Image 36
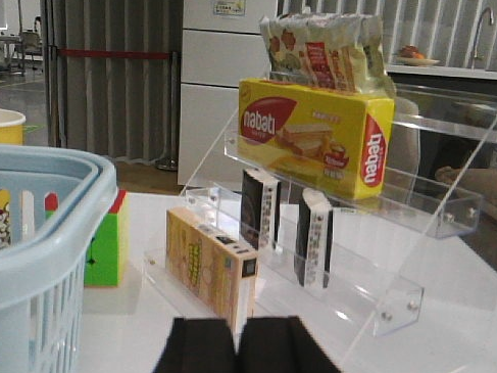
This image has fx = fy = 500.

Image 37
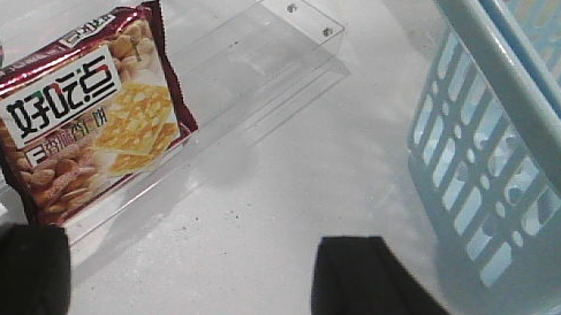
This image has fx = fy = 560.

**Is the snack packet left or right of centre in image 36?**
right

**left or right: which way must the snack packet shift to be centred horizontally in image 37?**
right

